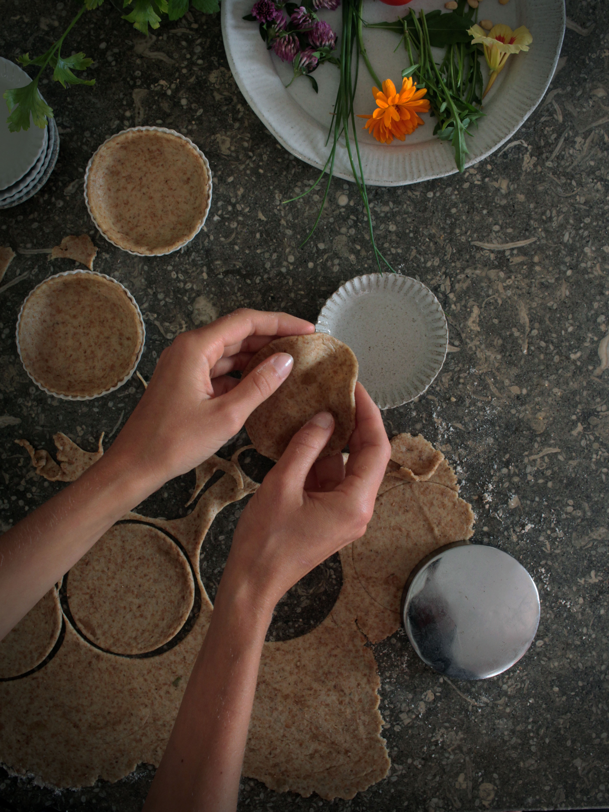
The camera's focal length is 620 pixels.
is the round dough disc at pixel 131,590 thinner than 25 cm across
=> yes
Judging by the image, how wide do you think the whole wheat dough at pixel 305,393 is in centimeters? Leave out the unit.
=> 9.5
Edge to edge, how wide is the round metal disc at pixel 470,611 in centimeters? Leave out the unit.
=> 10.4
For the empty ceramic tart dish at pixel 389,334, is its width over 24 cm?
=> no
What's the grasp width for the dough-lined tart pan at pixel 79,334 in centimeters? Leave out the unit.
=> 10.1
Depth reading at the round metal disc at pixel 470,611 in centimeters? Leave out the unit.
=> 46.9
